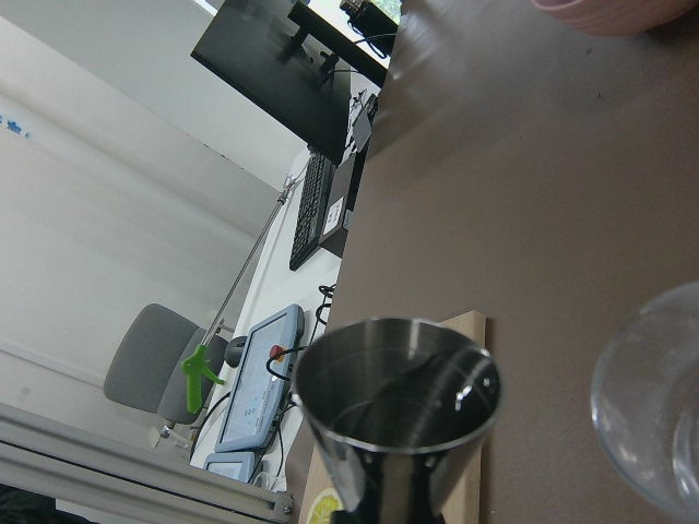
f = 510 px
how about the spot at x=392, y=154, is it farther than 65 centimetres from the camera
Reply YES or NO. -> YES
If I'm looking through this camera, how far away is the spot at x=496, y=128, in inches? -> 25.0 inches
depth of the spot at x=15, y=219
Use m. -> 2.283 metres
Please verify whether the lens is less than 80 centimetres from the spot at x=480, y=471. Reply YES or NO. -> YES
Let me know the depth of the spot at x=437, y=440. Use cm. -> 15.9 centimetres
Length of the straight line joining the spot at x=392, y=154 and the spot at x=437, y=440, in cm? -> 74.2 centimetres
